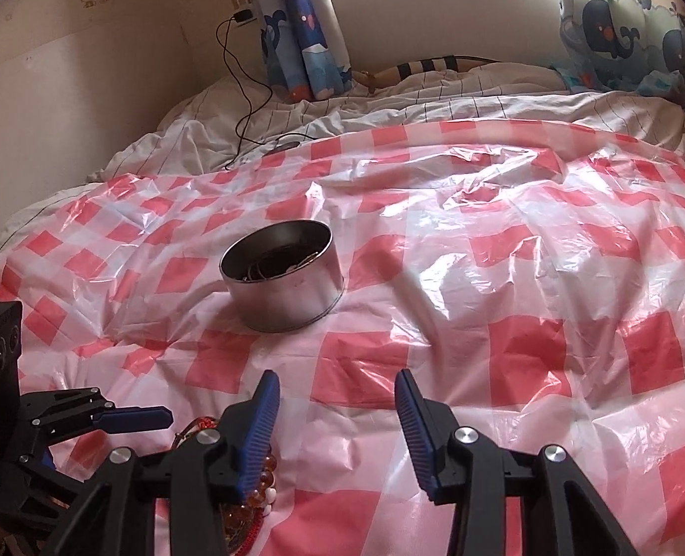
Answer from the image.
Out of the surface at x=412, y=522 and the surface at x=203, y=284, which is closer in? Measured from the camera, the closer of the surface at x=412, y=522 and the surface at x=203, y=284 is the surface at x=412, y=522.
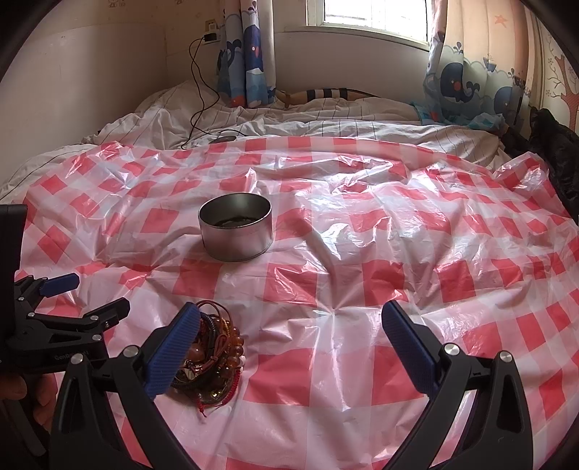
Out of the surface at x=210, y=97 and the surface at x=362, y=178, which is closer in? Measured from the camera, the closer of the surface at x=210, y=97 and the surface at x=362, y=178 is the surface at x=362, y=178.
